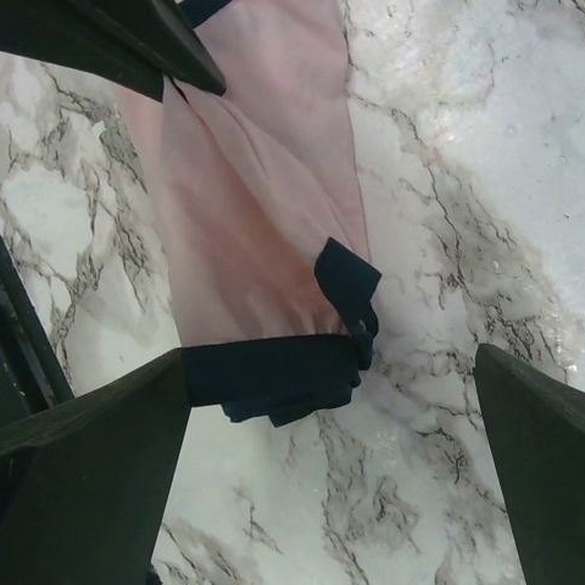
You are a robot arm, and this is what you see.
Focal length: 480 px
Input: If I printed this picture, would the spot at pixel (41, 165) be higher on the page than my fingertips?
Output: Yes.
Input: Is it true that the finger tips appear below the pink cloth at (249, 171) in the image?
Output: Yes.
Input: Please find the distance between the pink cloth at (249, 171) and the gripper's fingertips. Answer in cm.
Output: Looks like 6.1 cm.
